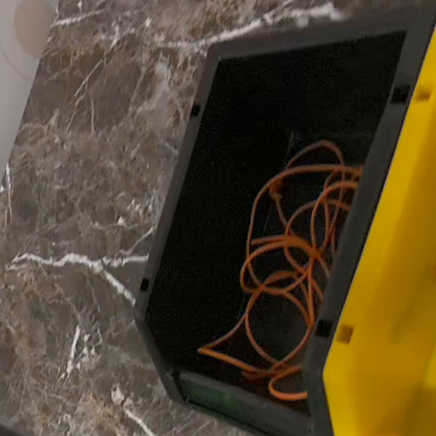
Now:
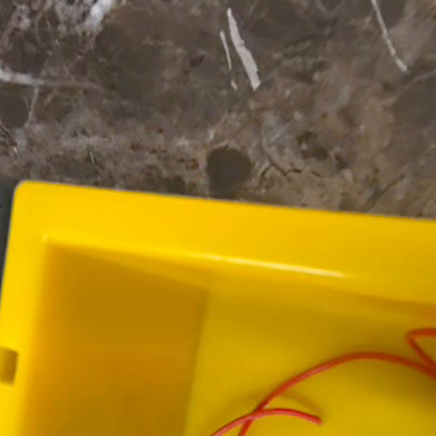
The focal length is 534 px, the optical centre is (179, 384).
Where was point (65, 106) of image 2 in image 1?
hidden
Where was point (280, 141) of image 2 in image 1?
out of view
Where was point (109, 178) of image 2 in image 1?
hidden
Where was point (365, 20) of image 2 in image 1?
out of view
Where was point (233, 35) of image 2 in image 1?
out of view
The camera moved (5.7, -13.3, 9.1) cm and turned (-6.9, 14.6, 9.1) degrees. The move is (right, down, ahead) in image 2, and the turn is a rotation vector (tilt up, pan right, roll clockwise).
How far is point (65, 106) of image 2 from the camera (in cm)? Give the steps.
Match in image 1: hidden, so can't triangulate
Depth ≈ 19.7 cm
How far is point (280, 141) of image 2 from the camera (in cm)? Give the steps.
Match in image 1: out of view, so can't triangulate
Depth ≈ 16.1 cm
